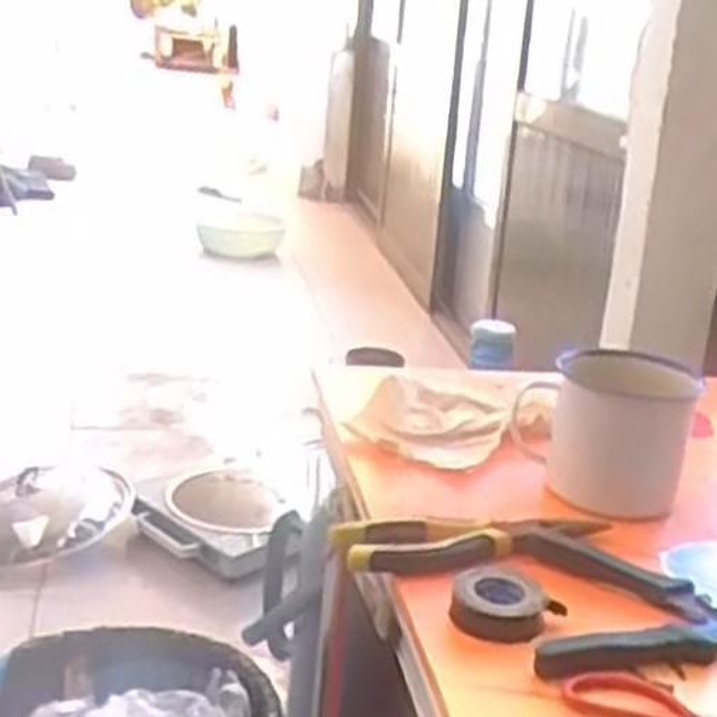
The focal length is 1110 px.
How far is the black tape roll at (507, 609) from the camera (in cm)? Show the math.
Opposite edges: (450, 598), (566, 614)
Real size ≈ 6.8 cm
Apparent size = sqrt((566 - 450)^2 + (614 - 598)^2) = 117 px
Depth = focal length * real size / apparent size = 1110 * 6.8 / 117 = 64.5 cm
